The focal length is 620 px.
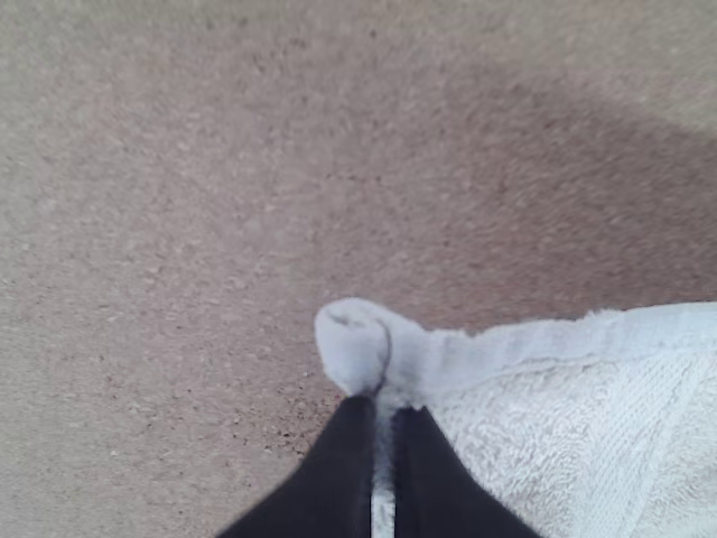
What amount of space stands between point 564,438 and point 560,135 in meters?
0.064

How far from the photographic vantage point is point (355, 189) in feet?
0.419

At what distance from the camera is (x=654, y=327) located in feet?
0.382

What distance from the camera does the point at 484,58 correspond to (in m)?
0.121

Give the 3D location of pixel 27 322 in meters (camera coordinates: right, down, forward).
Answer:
(-0.093, 0.011, 0.134)

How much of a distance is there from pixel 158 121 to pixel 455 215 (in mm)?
68

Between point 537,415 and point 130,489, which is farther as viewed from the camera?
point 130,489

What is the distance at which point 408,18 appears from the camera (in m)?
0.118

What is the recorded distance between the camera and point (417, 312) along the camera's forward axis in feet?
0.436

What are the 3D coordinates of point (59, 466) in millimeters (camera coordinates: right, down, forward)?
(-93, 53, 145)

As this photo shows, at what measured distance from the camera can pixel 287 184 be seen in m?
0.127

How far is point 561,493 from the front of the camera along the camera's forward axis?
0.118 meters

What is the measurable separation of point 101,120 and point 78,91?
0.010 m

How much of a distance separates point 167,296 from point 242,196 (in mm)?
29

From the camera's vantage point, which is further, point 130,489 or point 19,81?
point 130,489

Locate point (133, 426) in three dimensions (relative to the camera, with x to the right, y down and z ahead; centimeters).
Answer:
(-6.4, 3.7, 14.1)

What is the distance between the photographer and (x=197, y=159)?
12.5cm

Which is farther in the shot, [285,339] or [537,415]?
[285,339]

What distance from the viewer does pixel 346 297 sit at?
13.4 cm

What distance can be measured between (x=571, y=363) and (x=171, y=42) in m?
0.106
